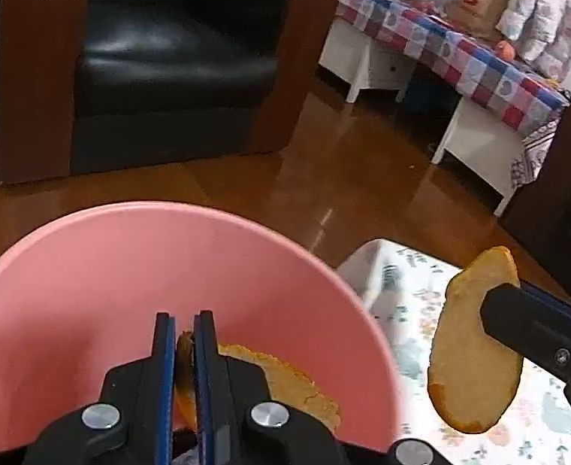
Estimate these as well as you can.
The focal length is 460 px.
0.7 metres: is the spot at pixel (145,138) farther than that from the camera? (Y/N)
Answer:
Y
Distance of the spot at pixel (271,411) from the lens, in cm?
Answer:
Its depth is about 8.3 centimetres.
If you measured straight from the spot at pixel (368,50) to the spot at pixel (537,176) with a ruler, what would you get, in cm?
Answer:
96.6 centimetres
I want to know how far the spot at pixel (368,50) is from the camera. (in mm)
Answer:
Roughly 2009 millimetres.
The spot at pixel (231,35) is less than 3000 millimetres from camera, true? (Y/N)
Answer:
Y
